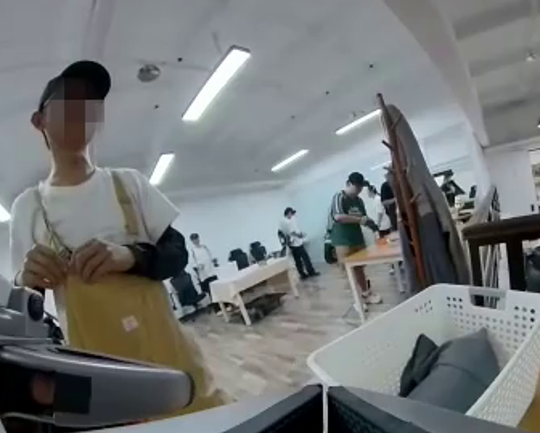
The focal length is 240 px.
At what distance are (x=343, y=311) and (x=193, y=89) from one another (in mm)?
3771

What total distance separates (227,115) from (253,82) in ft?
3.047

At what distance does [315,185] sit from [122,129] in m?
4.058

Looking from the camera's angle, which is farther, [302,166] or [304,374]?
[302,166]

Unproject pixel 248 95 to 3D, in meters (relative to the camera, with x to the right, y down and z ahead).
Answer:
(-0.414, -2.048, 4.139)

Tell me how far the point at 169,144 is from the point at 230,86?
183.6cm

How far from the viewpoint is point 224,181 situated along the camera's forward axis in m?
6.095

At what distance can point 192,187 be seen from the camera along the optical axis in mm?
5843

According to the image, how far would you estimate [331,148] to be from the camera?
5536 mm

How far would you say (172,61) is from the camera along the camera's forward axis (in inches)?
114.90

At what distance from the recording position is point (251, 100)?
4295 mm

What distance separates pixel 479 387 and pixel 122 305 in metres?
0.770

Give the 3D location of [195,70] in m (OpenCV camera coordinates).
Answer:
(-1.048, -1.970, 3.195)

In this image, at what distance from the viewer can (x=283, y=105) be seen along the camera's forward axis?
4.674 meters

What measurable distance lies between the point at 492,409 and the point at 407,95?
5.588 metres

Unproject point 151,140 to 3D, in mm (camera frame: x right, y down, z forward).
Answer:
(-2217, -1440, 4555)

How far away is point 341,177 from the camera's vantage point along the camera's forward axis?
5.485m

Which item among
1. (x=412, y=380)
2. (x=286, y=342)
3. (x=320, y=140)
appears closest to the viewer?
(x=412, y=380)

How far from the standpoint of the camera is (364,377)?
1.128 ft

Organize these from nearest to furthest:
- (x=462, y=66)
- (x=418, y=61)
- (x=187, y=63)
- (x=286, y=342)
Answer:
(x=462, y=66) < (x=286, y=342) < (x=187, y=63) < (x=418, y=61)

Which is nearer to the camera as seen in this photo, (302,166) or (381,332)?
(381,332)

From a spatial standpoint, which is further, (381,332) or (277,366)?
(277,366)

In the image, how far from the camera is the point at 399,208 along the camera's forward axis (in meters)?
1.114
